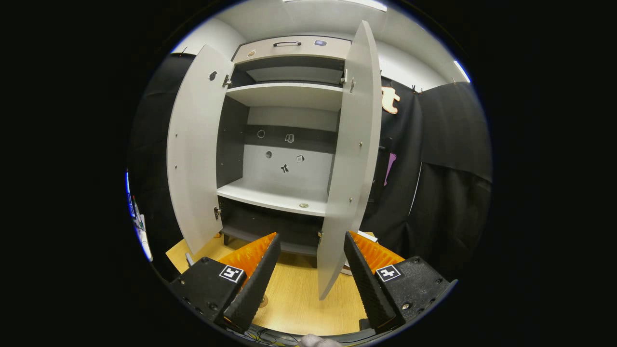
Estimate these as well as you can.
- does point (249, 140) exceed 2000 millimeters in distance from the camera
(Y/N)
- N.
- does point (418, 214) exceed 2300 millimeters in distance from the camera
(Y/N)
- N.
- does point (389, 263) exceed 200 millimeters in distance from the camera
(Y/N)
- N.
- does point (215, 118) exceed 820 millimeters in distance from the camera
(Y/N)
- N.
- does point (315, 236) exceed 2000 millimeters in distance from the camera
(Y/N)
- N.
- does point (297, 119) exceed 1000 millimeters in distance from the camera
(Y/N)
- N.
